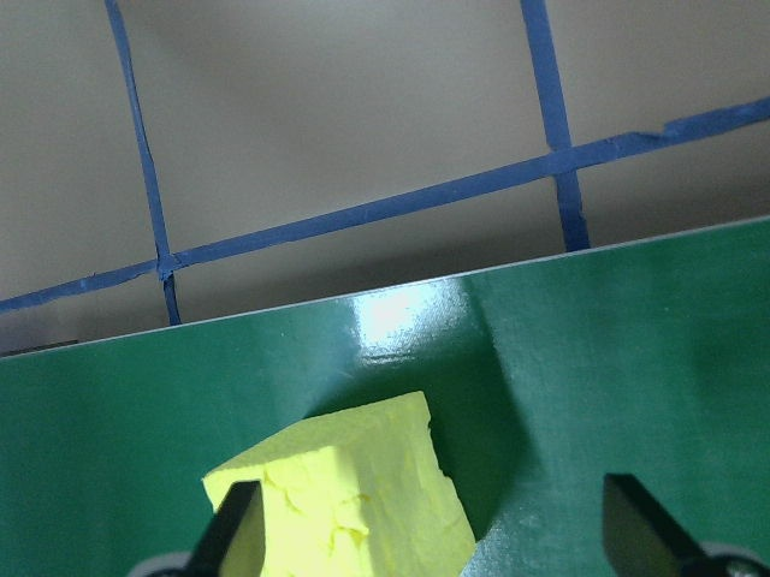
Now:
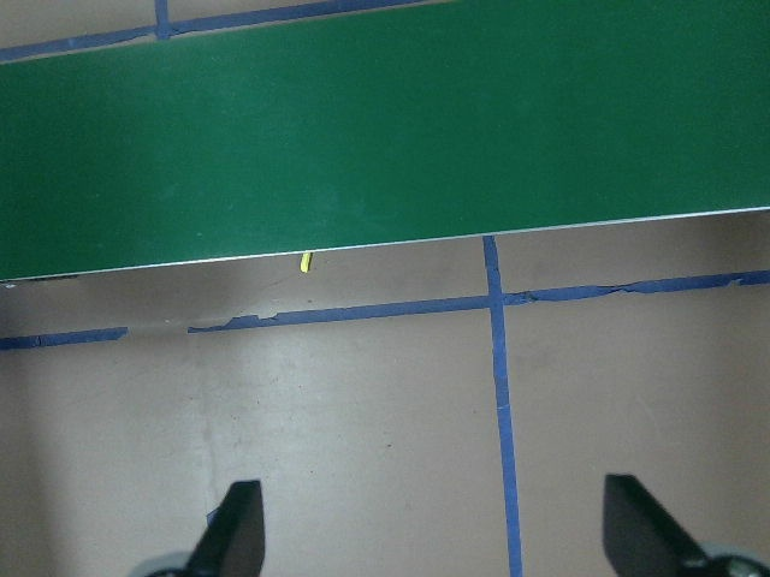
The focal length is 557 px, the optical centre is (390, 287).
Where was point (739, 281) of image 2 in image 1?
out of view
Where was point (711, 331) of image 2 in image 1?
out of view
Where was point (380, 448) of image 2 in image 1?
out of view
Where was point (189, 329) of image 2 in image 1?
out of view
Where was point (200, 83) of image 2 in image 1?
[161, 393]
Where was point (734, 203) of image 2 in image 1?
out of view
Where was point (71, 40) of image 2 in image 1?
[83, 280]
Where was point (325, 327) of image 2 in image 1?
out of view
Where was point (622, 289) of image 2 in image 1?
out of view
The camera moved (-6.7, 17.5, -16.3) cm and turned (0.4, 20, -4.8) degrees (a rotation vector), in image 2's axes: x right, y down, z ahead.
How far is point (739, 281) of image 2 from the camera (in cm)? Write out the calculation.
In image 1: out of view, so can't triangulate
Depth by eye: about 42.2 cm
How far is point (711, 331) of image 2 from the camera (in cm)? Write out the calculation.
In image 1: out of view, so can't triangulate
Depth by eye: about 42.6 cm
